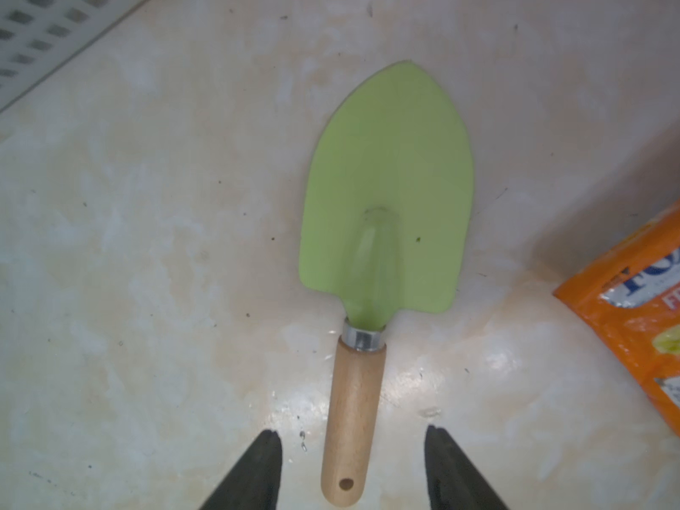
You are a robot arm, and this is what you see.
### What is the distance between point (137, 435) and the green trowel at (375, 246), measured point to point? (in cm)
18.3cm

### What is the depth value of the green trowel at (375, 246)? (in cm)
12.6cm

### From where this photo was taken, how far away is point (449, 464)? (in cm)
7.0cm

### I want the one farther from the camera, point (294, 460) or point (529, 415).
Point (294, 460)

